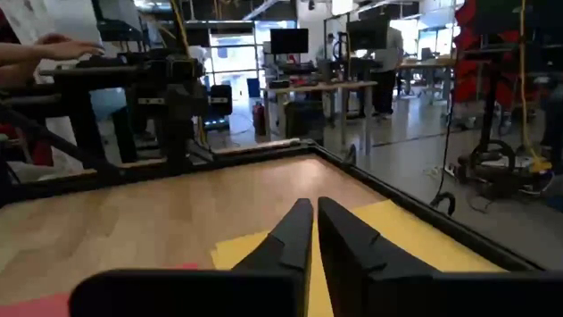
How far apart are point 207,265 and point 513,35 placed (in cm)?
248.6

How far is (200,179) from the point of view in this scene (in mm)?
689

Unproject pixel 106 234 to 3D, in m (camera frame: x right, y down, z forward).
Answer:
(-0.293, 0.127, 0.482)

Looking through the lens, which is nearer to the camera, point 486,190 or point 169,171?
point 169,171

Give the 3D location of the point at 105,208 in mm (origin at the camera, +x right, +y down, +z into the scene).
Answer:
(-350, 100, 573)

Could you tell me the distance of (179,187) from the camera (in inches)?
25.55

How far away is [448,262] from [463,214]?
82.58 inches

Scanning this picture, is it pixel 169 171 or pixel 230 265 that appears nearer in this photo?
pixel 230 265

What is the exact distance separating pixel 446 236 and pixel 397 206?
0.099m

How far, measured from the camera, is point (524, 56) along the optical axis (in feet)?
6.065

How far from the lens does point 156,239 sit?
456 millimetres

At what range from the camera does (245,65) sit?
4.667 meters

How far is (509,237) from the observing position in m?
1.814

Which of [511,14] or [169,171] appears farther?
[511,14]

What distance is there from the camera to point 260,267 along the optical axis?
2.29 inches

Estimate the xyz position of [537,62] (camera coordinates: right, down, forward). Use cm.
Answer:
(167.5, -62.5, 186.1)

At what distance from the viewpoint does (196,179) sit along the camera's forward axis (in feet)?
2.265

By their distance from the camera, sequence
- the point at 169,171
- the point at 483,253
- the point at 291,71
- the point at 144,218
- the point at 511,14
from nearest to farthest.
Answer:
the point at 483,253
the point at 144,218
the point at 169,171
the point at 511,14
the point at 291,71

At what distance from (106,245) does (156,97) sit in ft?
0.887

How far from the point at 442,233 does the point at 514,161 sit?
2.253m

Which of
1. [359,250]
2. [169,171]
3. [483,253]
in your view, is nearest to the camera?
[359,250]

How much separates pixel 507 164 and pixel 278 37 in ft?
9.399

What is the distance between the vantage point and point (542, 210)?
2083 mm
